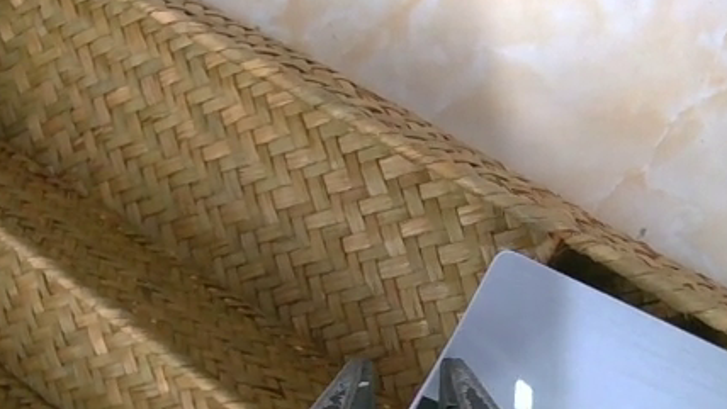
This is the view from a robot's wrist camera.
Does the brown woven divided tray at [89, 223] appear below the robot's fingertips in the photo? No.
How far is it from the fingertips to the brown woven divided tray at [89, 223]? 16.0 cm.
